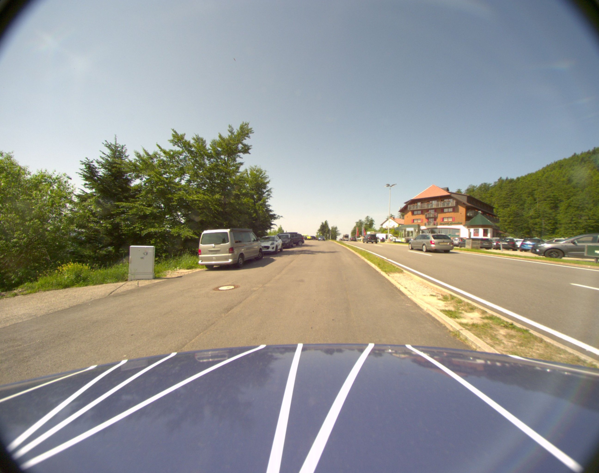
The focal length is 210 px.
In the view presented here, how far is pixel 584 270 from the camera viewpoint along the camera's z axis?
873 centimetres

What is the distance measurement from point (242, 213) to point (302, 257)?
7115 millimetres

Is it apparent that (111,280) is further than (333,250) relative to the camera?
No

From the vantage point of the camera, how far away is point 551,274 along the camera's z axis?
7987mm

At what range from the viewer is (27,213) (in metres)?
9.91

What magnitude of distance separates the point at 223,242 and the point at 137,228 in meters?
6.14

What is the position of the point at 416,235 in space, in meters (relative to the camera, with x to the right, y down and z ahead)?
(39.53, -1.25, 72.09)

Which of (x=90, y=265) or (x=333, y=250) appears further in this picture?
(x=333, y=250)

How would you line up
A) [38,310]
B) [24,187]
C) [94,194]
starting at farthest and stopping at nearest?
[94,194] → [24,187] → [38,310]

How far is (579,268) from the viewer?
8944 millimetres

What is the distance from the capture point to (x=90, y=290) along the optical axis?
23.9 ft

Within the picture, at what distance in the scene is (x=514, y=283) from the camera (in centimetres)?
653

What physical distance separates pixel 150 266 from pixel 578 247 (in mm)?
21906

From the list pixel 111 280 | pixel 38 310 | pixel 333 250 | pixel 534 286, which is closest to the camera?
pixel 38 310

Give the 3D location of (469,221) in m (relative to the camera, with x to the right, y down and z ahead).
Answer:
(49.23, -4.97, 61.48)

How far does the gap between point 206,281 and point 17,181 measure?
32.0 ft

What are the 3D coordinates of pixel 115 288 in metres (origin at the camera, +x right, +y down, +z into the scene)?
(-6.60, 1.76, 7.48)

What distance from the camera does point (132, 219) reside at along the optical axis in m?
15.1

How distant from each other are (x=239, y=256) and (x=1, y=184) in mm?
9108

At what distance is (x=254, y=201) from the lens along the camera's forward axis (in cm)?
2507

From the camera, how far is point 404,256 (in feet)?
45.7

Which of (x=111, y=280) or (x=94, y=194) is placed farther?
(x=94, y=194)

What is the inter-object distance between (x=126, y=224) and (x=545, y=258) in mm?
24736
